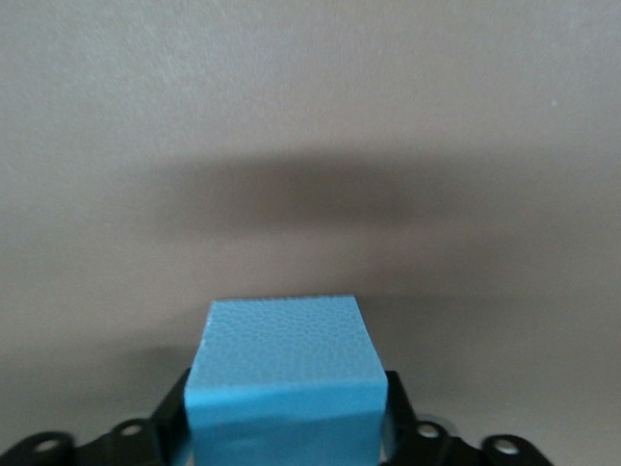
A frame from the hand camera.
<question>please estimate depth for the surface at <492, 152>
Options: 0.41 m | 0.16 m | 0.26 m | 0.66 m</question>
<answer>0.16 m</answer>
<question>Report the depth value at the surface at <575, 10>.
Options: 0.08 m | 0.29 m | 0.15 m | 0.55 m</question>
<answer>0.15 m</answer>
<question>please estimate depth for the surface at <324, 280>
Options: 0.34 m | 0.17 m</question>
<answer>0.17 m</answer>
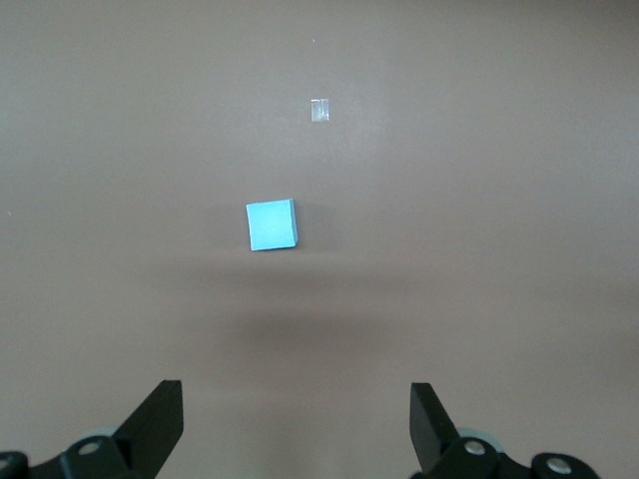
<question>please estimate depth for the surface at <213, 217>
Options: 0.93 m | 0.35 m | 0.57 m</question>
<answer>0.57 m</answer>
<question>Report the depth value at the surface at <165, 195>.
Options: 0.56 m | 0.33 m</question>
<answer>0.56 m</answer>
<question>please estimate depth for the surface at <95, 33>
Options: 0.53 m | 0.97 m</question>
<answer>0.53 m</answer>
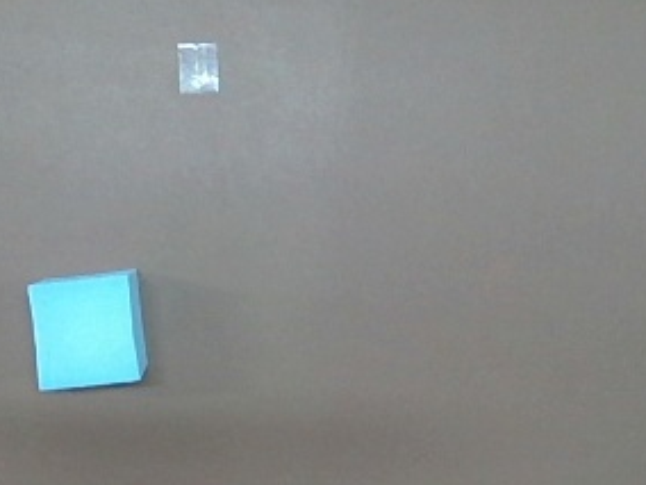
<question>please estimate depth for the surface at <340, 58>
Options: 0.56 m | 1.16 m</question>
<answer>0.56 m</answer>
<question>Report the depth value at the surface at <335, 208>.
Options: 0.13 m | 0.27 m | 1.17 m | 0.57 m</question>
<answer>0.57 m</answer>
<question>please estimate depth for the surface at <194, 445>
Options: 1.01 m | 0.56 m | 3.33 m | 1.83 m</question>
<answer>0.56 m</answer>
